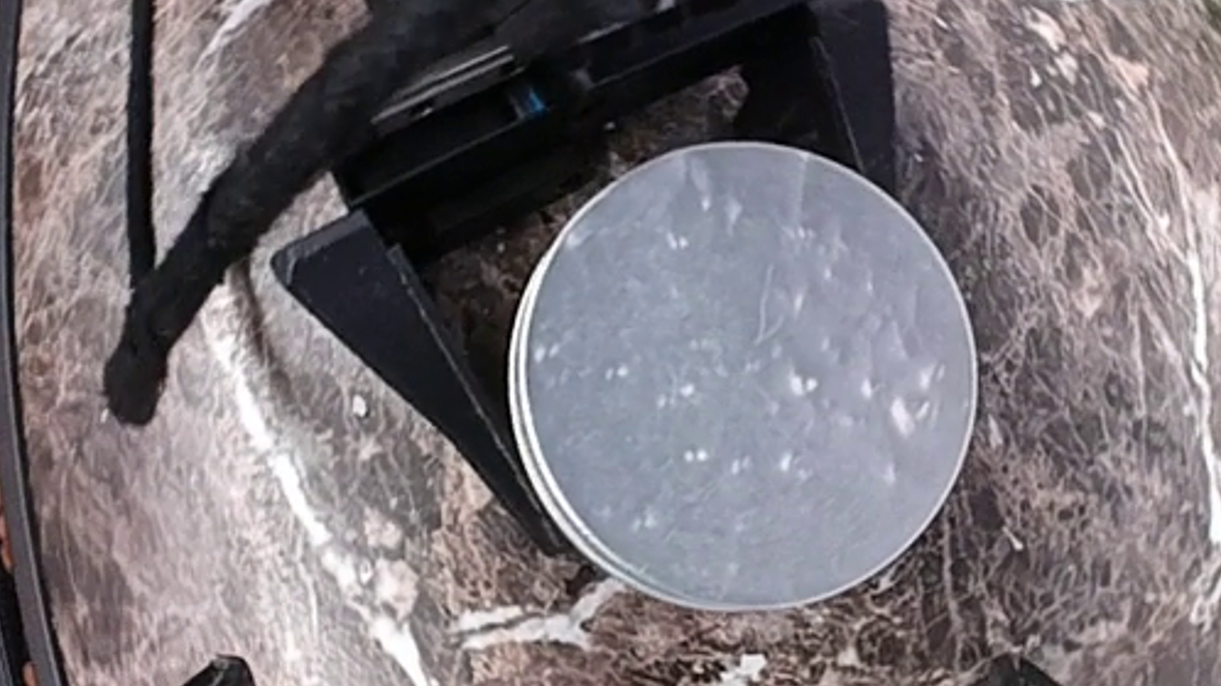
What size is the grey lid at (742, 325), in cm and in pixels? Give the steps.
True size ≈ 8.2 cm
Endpoints: (742, 143), (742, 608)
Size in the image = 608 - 143 = 465 px
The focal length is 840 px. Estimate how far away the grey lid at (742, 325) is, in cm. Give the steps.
Depth = focal length · true size / size in the image = 840 · 8.2 / 465 = 14.8 cm
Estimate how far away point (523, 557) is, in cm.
19.2
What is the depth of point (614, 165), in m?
0.22
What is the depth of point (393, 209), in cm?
15.6
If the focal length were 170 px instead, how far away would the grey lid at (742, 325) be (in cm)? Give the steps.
Depth = focal length · true size / size in the image = 170 · 8.2 / 465 = 3.0 cm
